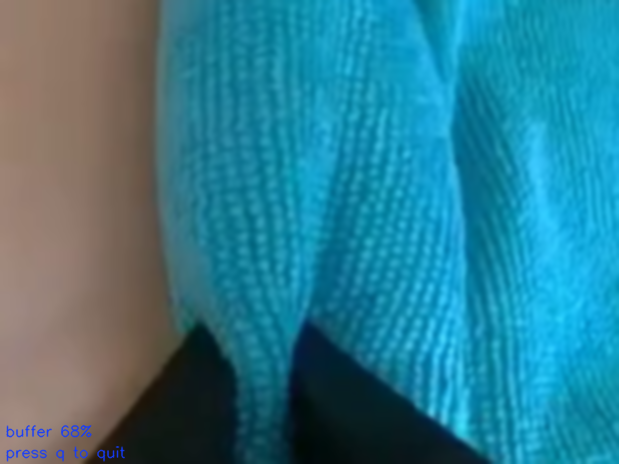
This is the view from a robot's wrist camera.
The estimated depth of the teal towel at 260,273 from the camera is 10.3 centimeters.
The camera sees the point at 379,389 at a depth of 8.8 centimeters.
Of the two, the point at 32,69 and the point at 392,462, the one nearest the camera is the point at 392,462.
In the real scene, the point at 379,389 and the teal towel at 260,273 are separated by 2.3 centimeters, point to point.
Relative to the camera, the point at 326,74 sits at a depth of 11.8 centimeters.
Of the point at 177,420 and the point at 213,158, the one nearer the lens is the point at 177,420.
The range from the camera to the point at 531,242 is 15.1 centimeters.
